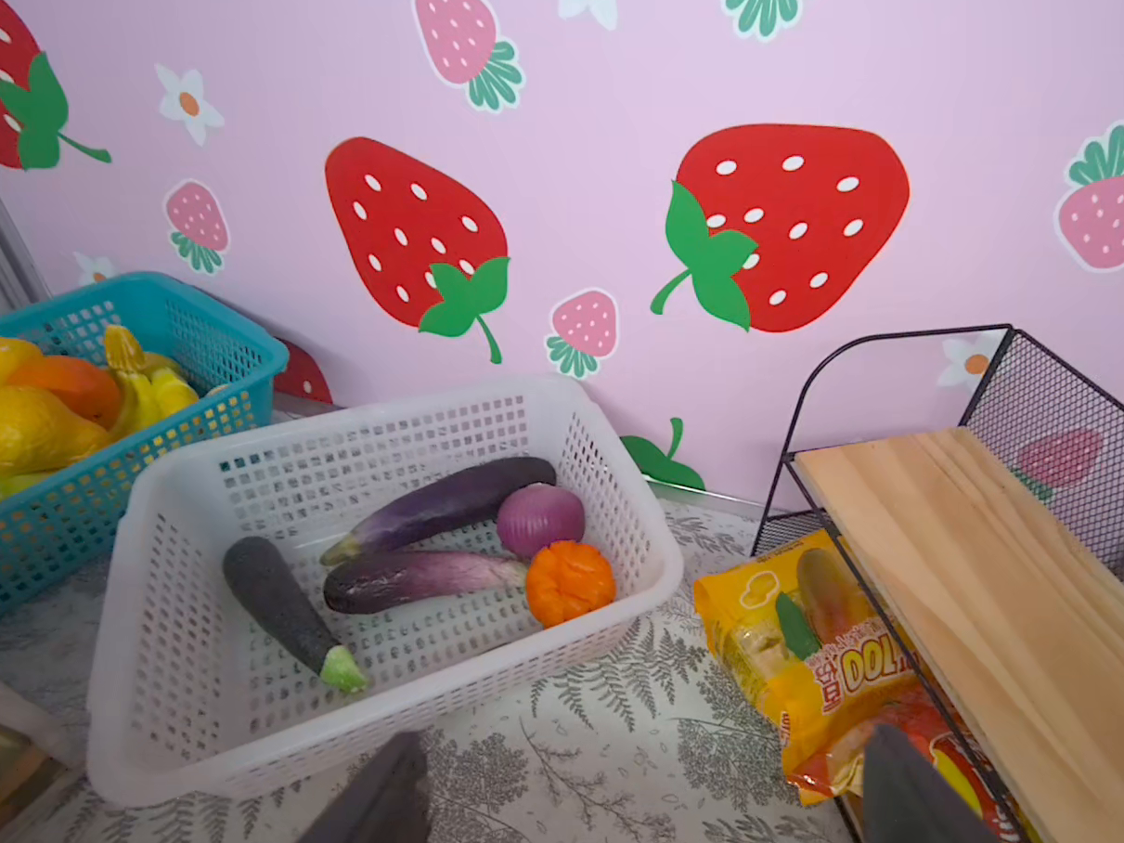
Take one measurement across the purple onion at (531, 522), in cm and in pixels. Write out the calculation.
True span ~ 7.3 cm
Edges: (499, 535), (582, 503)
Span in the image = sqrt((582 - 499)**2 + (535 - 503)**2) = 89 px
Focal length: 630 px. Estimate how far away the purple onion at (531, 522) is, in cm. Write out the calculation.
Distance = focal length * true span / span in the image = 630 * 7.3 / 89 = 51.7 cm
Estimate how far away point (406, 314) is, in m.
0.632
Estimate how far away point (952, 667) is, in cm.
32.9
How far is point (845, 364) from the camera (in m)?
0.557
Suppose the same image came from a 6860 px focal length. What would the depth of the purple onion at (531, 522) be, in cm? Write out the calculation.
Distance = focal length * true span / span in the image = 6860 * 7.3 / 89 = 562.7 cm
